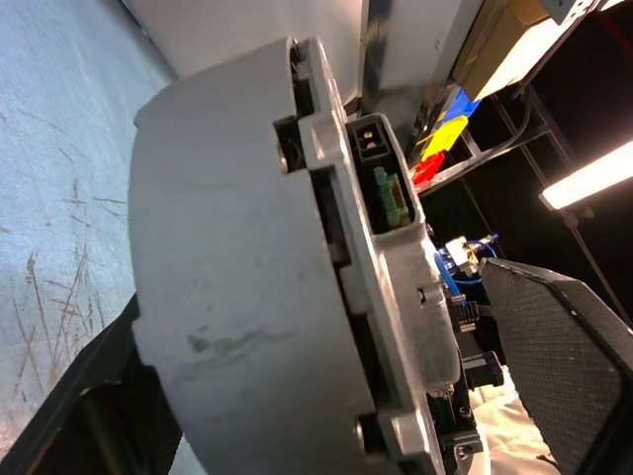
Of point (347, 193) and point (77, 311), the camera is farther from point (77, 311).
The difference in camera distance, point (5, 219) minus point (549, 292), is 75mm.
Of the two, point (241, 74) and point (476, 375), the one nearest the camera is point (241, 74).
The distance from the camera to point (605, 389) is 60mm.
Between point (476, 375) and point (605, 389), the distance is 109mm.
